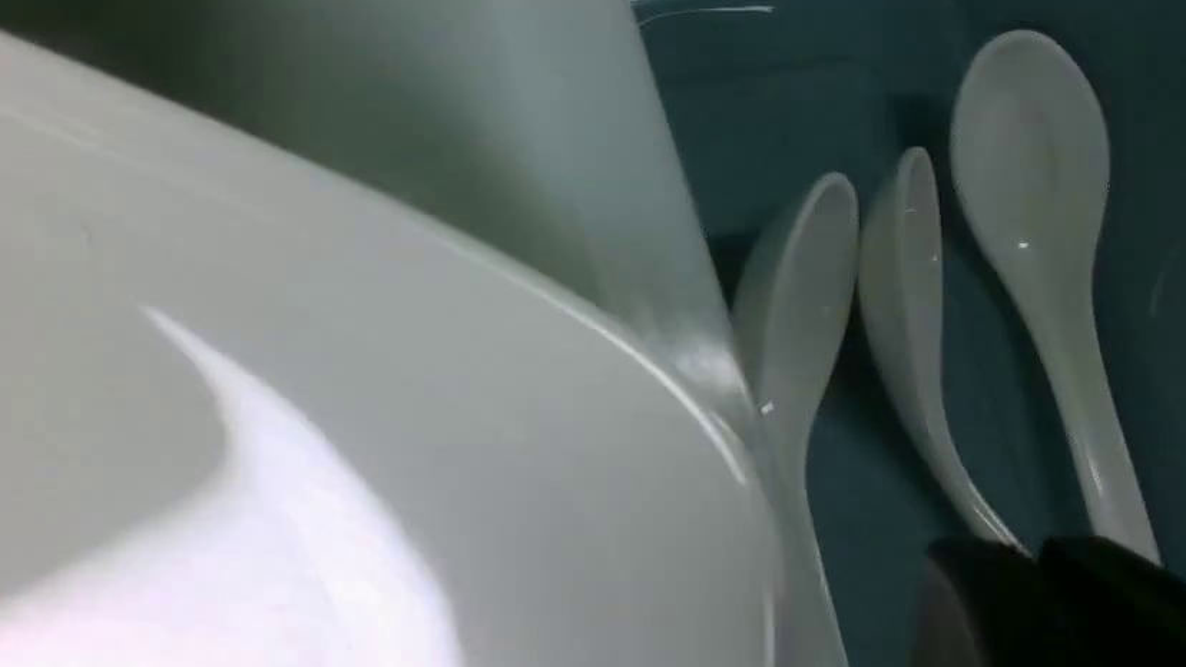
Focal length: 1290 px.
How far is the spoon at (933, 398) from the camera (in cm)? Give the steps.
Real span: about 8.4 cm
Opposite edges: (884, 187), (961, 517)
Apparent span = sqrt((961 - 884)^2 + (517 - 187)^2) = 339 px
Distance from the camera = focal length * real span / apparent span = 1290 * 8.4 / 339 = 32.0 cm
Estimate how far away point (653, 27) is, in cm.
32.0
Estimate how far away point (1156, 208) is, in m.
0.326
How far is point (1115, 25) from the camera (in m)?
0.327
